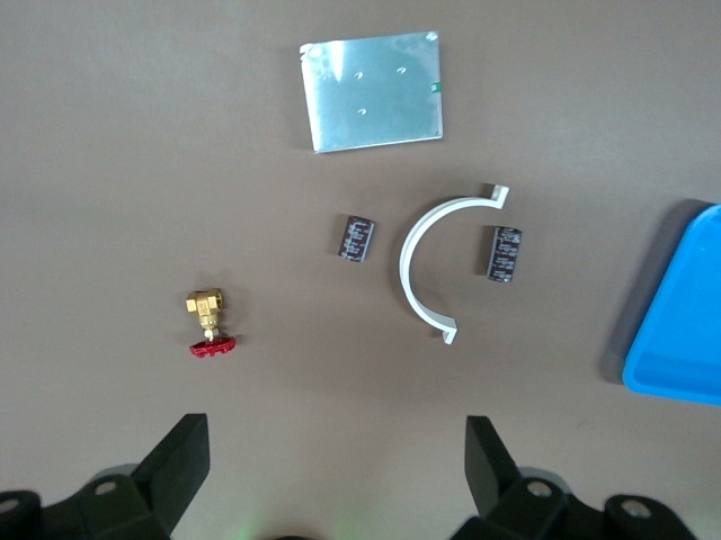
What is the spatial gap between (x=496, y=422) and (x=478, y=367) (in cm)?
9.9

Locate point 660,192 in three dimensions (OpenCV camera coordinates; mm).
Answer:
(359, -99, 524)

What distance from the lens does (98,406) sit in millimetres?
553

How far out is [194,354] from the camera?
21.32 inches

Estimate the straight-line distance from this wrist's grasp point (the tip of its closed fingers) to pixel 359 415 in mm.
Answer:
449

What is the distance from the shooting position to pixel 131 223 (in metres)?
0.482

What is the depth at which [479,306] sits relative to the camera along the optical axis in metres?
0.555

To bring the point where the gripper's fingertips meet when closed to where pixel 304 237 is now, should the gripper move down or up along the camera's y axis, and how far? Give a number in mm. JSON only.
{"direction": "up", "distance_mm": 105}

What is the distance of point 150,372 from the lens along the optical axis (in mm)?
544

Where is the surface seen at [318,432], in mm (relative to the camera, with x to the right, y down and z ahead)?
(-63, 216, 597)

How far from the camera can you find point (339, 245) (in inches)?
20.20

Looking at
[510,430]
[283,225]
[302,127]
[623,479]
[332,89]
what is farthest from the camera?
[623,479]

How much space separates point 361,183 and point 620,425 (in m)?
0.526

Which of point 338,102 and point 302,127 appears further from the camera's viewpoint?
point 302,127

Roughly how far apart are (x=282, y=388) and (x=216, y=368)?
87mm

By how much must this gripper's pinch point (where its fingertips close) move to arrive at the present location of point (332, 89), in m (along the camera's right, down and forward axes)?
(-0.020, -0.241, 0.255)

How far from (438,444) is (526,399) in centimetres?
14.0

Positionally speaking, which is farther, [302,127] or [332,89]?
[302,127]

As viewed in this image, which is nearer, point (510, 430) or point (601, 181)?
point (601, 181)

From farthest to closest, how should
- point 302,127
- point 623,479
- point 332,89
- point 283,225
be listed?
point 623,479 > point 283,225 > point 302,127 > point 332,89

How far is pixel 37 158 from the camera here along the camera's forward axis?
1.477 feet

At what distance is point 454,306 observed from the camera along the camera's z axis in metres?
0.552

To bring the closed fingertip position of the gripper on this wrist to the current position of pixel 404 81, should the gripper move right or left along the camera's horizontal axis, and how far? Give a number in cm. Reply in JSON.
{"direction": "right", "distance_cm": 5.0}

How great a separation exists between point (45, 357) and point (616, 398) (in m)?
0.761

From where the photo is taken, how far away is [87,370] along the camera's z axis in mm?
535

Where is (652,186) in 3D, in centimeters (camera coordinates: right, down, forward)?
(34.7, -10.7, 52.1)

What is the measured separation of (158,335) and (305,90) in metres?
0.337
